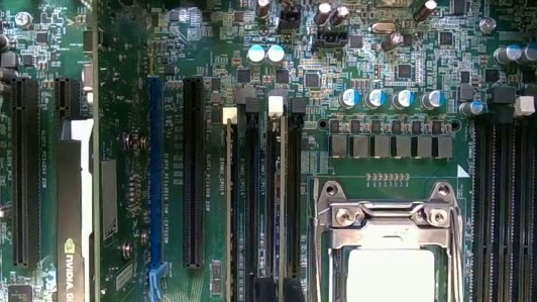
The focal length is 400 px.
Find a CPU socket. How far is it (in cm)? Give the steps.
Position in the image: (392, 272)
Endpoints: (315, 262), (461, 264)
Size in pixels = sqrt((461 - 315)**2 + (264 - 262)**2) = 146 px
Real size ~ 7.2 cm
Distance from the camera = focal length * real size / size in pixels = 400 * 7.2 / 146 = 19.7 cm
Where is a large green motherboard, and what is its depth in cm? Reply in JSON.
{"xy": [379, 44], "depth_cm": 19.6}
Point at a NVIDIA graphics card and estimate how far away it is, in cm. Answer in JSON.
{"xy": [74, 245], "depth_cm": 12.6}
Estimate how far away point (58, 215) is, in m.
0.13
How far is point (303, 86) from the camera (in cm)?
19.6
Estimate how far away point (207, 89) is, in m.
0.20
